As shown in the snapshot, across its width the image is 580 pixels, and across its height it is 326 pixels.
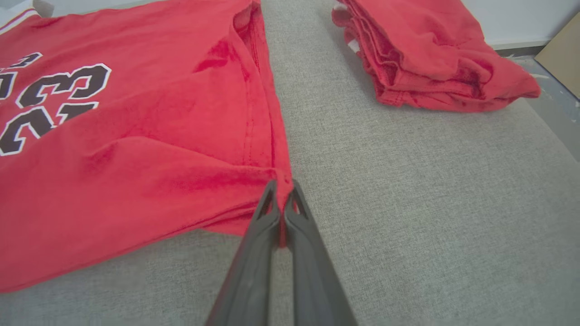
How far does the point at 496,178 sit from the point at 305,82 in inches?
6.89

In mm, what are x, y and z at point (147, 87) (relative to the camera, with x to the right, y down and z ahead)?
(-121, -78, 183)

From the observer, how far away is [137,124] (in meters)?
0.17

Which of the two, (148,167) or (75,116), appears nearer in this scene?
(148,167)

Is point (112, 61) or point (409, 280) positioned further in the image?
point (112, 61)

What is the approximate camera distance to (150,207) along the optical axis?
140mm

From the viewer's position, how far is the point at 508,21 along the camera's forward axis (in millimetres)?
641

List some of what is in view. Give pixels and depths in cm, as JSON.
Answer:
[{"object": "red cloth", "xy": [136, 136], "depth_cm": 15.4}]

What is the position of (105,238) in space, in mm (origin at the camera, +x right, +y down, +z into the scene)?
(-115, 37, 133)

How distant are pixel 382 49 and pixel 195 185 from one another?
0.17 m

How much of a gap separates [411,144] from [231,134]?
0.462 feet

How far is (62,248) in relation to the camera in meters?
0.13

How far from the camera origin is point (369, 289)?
134mm

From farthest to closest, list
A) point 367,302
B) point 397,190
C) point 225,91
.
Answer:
point 225,91 > point 397,190 > point 367,302

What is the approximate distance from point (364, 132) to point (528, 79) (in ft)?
0.46

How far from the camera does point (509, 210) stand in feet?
0.52

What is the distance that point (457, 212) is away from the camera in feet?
0.51

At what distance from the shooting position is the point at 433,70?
154 millimetres
